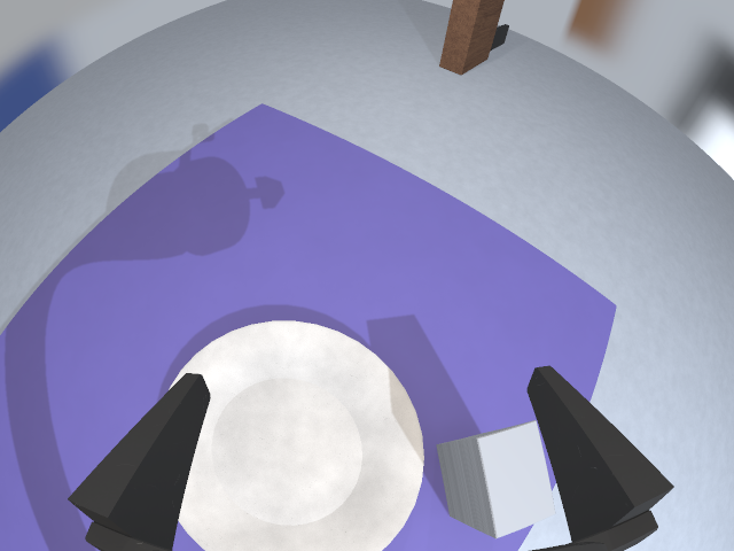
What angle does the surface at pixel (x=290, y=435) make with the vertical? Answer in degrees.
90
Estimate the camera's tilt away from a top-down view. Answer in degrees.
31
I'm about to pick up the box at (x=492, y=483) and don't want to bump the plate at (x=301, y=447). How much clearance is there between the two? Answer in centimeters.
1.7
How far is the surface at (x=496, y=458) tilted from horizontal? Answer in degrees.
0
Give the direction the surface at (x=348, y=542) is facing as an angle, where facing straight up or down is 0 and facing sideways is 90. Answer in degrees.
21
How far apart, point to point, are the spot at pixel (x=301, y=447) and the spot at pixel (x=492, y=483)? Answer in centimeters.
16.6
